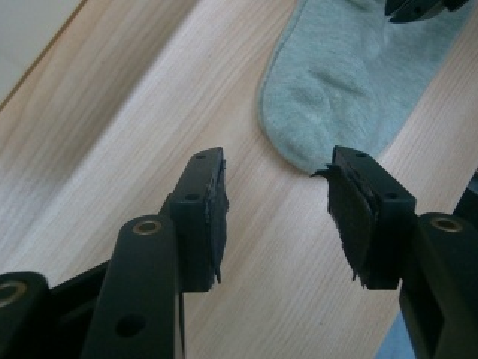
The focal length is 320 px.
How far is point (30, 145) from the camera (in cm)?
14.6
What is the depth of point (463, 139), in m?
0.182
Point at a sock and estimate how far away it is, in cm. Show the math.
Location: (333, 83)
Edges: (287, 26), (417, 103)
Apparent size = sqrt((417 - 287)^2 + (103 - 26)^2) = 151 px
Real size: about 8.2 cm
Distance = focal length * real size / apparent size = 320 * 8.2 / 151 = 17.4 cm
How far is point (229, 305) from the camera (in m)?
0.155
